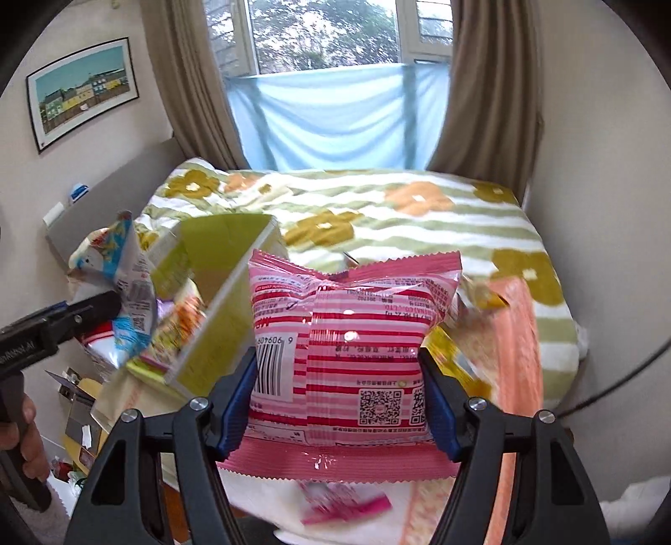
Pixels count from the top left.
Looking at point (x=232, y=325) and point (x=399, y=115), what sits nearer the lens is point (x=232, y=325).
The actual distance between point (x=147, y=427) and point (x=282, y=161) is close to 159cm.
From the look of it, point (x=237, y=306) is 29cm from the camera.
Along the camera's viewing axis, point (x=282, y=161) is 142cm out.
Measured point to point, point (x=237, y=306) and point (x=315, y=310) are 21cm apart.
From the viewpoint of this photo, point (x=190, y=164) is 115cm away.
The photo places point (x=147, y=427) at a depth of 6cm.
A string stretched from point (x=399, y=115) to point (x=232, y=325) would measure 131cm.
